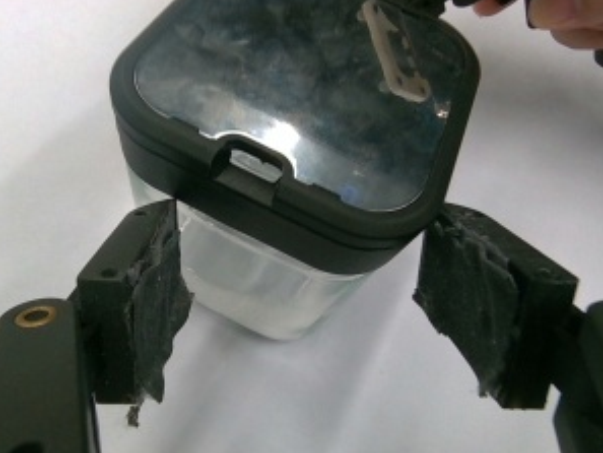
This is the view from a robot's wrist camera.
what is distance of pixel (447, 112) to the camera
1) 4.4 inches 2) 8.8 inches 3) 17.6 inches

1

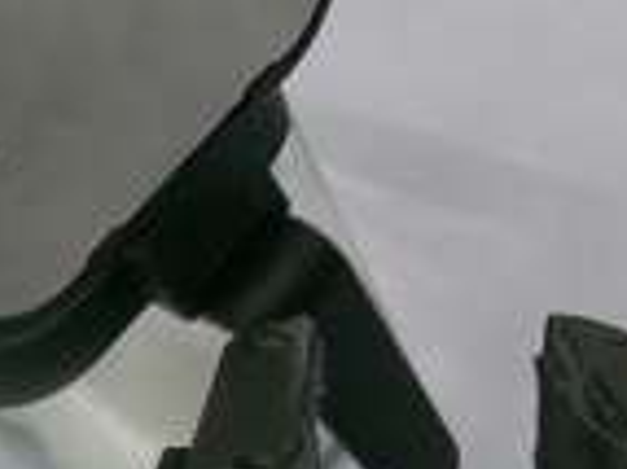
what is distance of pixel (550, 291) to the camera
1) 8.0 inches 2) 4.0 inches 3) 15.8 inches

1

